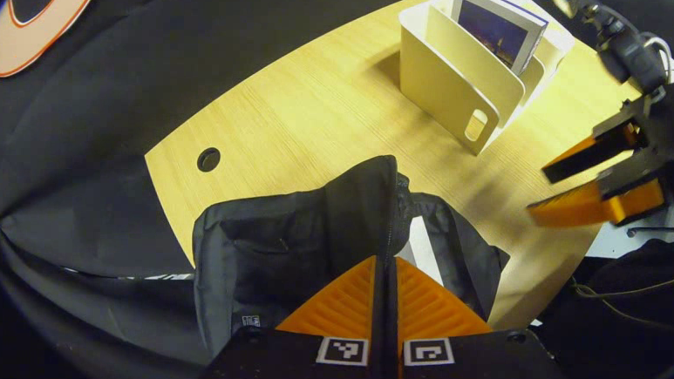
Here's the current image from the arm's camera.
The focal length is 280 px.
Of the black schoolbag at pixel (275, 244) and the spot at pixel (298, 101), the one sitting further away is the spot at pixel (298, 101).
The range from the camera to the wooden table at pixel (310, 113) is 51.9 centimeters.
Measured from the camera, the spot at pixel (308, 8) is 46.3 centimeters away.
The distance between the camera and the spot at pixel (316, 21) comes out to 51.7 centimeters.
The depth at the spot at pixel (543, 3) is 60.7 centimeters.
From the black schoolbag at pixel (275, 244) to the wooden table at pixel (310, 113) it is 28.6 centimeters.
The Euclidean distance from the spot at pixel (316, 21) to the spot at pixel (543, 3) measures 91.5 centimeters.
The z-distance from the camera to the spot at pixel (255, 87) is 55.6 centimeters.
